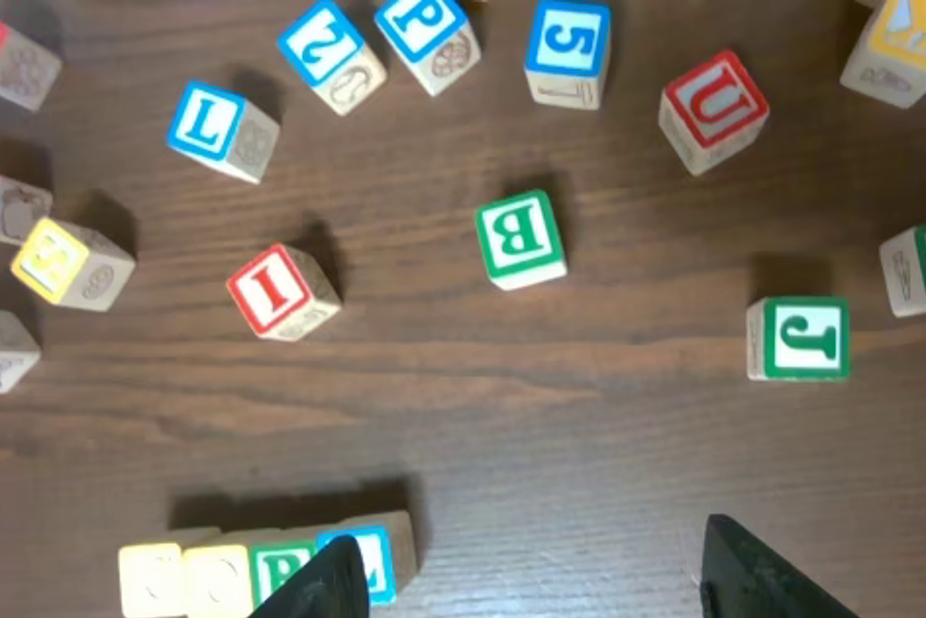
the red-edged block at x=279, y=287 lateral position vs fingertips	99 millimetres left
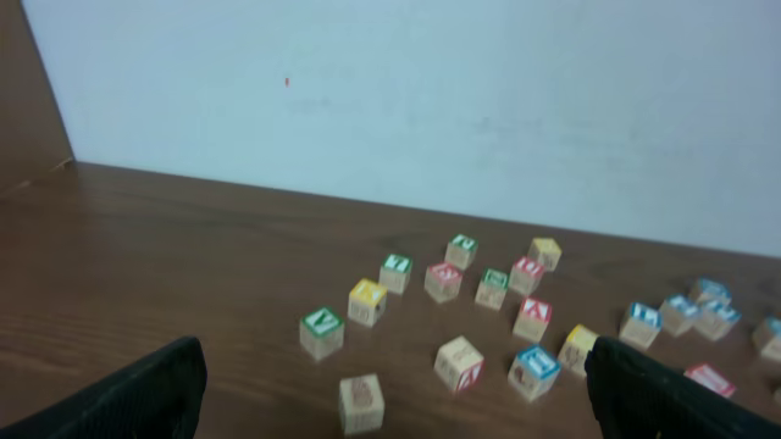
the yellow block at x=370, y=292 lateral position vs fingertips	23 millimetres left
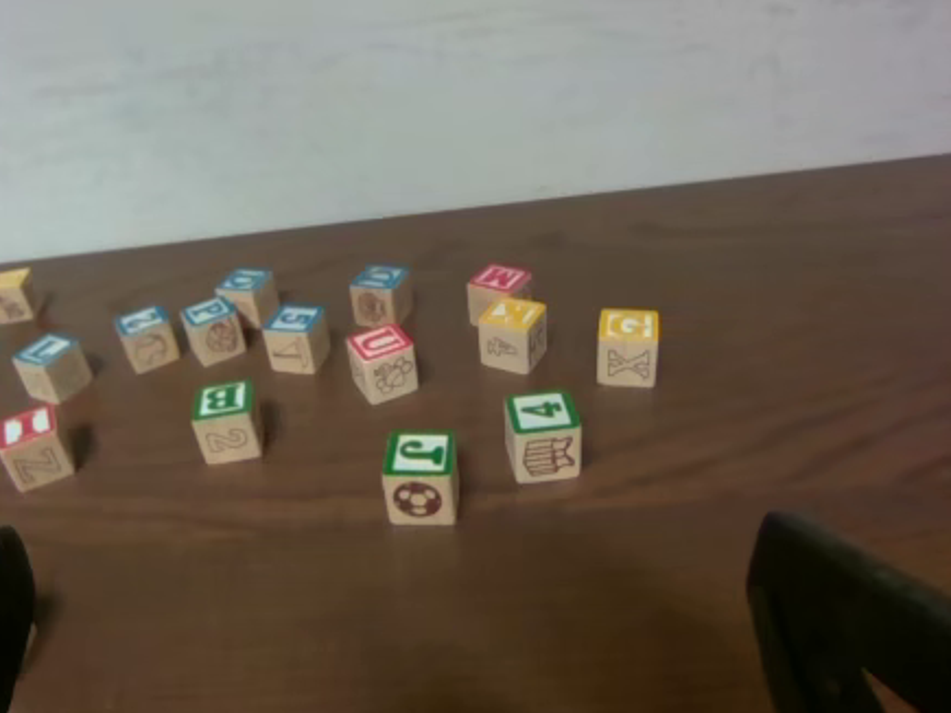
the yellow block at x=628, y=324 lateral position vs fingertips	133 millimetres right
